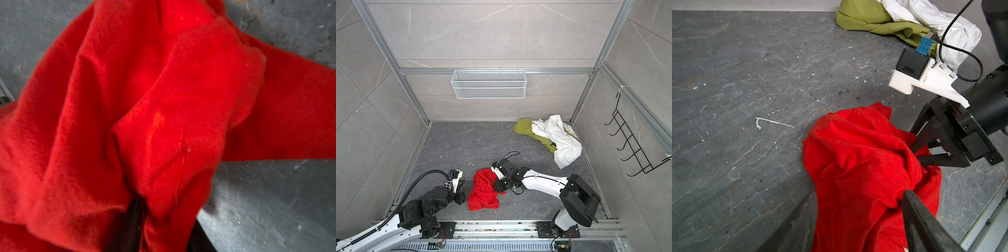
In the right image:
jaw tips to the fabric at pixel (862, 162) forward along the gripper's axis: 3in
